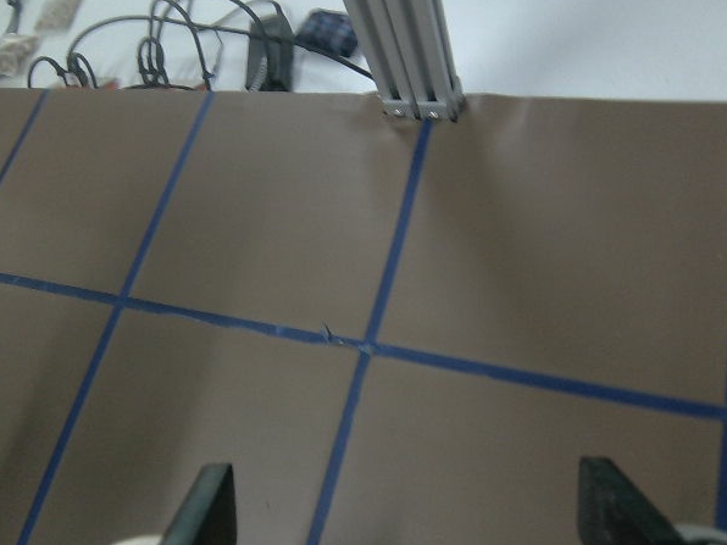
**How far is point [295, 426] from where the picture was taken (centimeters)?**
42.9

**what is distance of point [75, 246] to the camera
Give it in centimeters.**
56.7

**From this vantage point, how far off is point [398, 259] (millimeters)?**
457

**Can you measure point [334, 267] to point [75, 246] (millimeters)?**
284

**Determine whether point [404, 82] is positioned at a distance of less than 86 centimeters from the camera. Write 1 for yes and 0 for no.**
1

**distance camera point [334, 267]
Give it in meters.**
0.471

